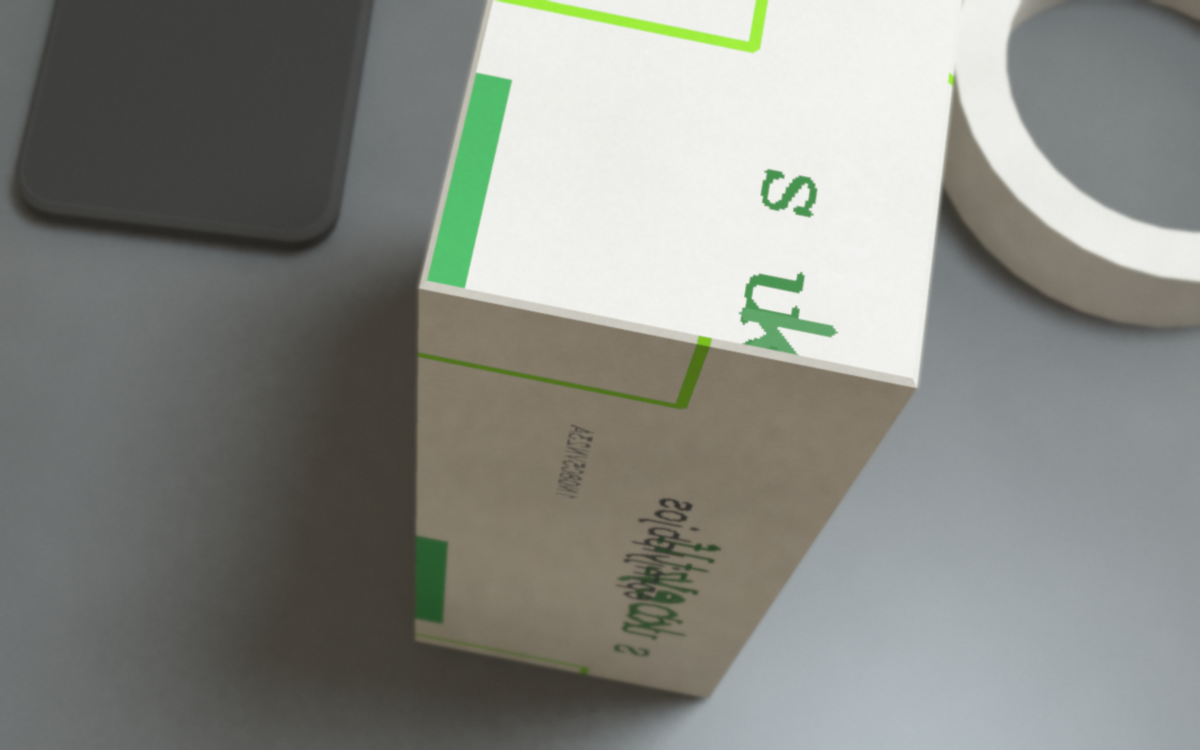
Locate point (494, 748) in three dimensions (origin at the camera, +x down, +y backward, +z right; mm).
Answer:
(74, -366, -21)

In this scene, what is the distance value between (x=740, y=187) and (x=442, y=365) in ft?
0.147

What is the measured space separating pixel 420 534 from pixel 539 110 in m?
0.101

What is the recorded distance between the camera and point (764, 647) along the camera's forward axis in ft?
1.244

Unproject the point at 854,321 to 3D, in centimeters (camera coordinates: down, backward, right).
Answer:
(-0.6, -22.2, 3.0)

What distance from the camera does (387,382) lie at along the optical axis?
0.393m

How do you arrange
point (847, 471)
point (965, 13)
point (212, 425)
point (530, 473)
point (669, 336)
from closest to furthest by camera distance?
1. point (669, 336)
2. point (847, 471)
3. point (530, 473)
4. point (212, 425)
5. point (965, 13)

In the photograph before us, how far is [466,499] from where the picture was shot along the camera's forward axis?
28.6 centimetres

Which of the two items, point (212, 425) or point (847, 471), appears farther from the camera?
point (212, 425)

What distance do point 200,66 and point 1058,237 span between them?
0.190m

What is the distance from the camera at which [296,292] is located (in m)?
0.399

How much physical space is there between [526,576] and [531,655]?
5.3cm

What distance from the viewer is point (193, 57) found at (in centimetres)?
41.0

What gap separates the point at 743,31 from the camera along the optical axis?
23.6cm

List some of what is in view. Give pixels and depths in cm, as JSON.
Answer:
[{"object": "box", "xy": [667, 316], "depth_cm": 22.0}]

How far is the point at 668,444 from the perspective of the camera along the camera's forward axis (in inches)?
9.88

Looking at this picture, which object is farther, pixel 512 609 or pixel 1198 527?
pixel 1198 527

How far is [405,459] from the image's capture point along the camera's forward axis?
38.7 centimetres
